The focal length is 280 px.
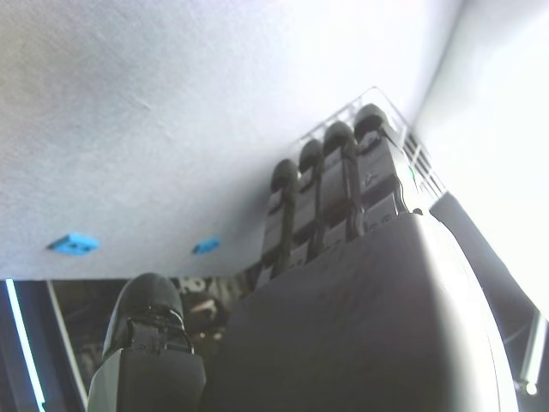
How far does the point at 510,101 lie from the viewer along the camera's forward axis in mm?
354

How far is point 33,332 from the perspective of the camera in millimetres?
505

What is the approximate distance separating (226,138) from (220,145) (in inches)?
0.42

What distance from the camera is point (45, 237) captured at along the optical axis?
0.290 m

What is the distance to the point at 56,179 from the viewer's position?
0.233 meters

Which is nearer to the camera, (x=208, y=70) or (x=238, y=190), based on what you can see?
(x=208, y=70)

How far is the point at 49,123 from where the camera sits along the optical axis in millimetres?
189

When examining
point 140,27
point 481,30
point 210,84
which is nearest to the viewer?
point 140,27

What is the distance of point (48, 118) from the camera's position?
18.5cm

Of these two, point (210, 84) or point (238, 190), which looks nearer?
point (210, 84)

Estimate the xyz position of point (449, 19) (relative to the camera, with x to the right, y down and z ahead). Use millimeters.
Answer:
(176, -227, 316)

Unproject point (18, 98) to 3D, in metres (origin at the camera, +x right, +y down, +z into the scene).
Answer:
(-0.166, -0.073, 0.165)

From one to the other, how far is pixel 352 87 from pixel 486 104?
0.658ft

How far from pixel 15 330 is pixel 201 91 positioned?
560 millimetres

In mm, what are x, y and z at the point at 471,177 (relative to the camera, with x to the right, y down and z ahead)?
(323, -76, 512)

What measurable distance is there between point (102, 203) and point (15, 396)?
0.402 m

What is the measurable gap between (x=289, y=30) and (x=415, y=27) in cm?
16.3

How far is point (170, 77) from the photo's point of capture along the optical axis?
0.678 ft

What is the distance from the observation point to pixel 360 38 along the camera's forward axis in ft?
0.890

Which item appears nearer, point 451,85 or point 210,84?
point 210,84

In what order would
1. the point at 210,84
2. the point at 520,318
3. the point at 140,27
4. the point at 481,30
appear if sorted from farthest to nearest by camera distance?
1. the point at 520,318
2. the point at 481,30
3. the point at 210,84
4. the point at 140,27

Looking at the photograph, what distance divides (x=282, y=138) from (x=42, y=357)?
0.582m

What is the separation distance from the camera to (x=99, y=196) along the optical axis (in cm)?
28.0
